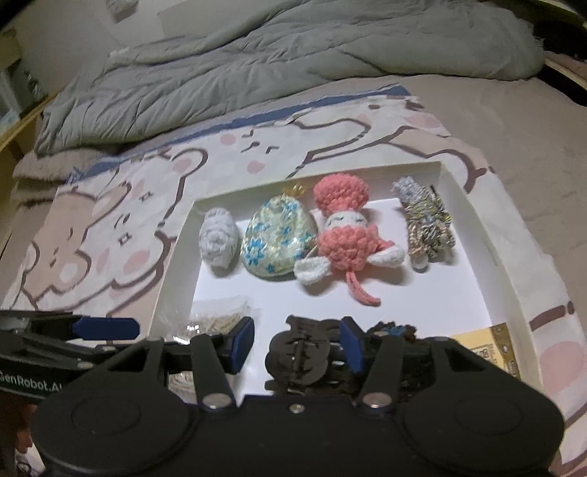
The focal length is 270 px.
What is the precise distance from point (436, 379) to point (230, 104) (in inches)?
29.97

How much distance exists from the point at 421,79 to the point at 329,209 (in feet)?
1.976

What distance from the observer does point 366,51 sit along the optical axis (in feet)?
1.883

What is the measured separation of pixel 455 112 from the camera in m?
0.451

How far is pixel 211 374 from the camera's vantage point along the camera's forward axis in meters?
0.066

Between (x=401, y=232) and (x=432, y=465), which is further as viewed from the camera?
(x=401, y=232)

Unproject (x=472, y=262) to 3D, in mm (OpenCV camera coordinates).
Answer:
(176, 8, 240)

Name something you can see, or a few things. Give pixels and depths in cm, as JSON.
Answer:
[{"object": "grey duvet", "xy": [294, 62], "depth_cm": 60.2}, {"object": "yellow card", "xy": [488, 345], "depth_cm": 16.7}, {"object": "pink crochet doll", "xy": [347, 235], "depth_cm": 23.7}, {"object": "grey yarn ball", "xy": [217, 242], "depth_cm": 28.2}, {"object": "floral pouch", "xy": [278, 242], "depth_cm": 27.7}, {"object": "white shallow box", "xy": [488, 257], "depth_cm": 20.9}]

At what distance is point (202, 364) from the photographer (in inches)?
2.82

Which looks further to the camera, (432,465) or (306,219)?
(306,219)

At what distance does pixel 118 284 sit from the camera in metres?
0.327

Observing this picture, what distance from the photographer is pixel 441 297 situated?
0.762 feet

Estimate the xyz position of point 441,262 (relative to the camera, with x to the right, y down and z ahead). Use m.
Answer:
(0.145, 0.008, 0.253)

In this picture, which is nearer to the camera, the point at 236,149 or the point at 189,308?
the point at 189,308

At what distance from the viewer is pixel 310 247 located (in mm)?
270

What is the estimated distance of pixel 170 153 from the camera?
51.9 cm

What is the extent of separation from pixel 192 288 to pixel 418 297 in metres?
0.243

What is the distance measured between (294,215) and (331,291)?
0.090 m
